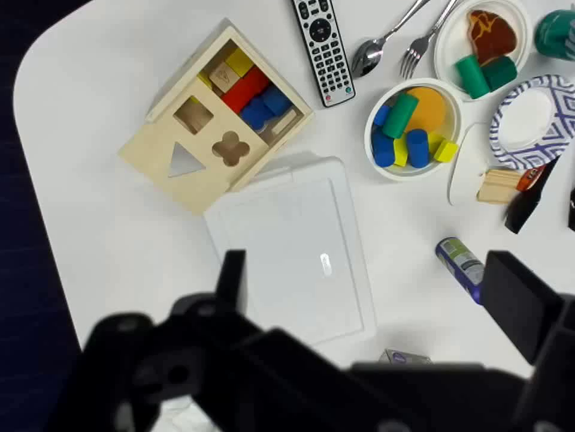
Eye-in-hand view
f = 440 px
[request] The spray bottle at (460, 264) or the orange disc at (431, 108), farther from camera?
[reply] The spray bottle lies farther out.
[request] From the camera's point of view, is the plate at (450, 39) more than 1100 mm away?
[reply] no
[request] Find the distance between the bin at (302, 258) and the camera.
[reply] That's 652 mm.
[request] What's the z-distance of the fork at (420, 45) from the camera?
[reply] The camera is 647 mm from the fork at (420, 45).
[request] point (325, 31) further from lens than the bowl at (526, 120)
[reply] no
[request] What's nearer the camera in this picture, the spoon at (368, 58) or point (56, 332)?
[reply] The spoon at (368, 58) is nearer the lens.
